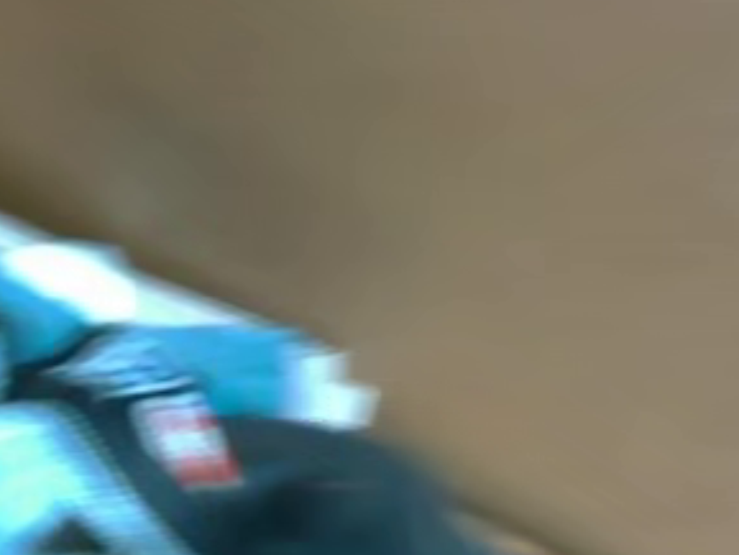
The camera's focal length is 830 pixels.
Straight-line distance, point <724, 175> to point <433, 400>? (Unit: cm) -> Approx. 15.2 cm
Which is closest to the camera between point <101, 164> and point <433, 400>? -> Point <101, 164>
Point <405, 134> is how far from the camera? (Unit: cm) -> Approx. 22.9 cm
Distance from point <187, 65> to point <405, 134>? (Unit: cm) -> Approx. 6.3 cm
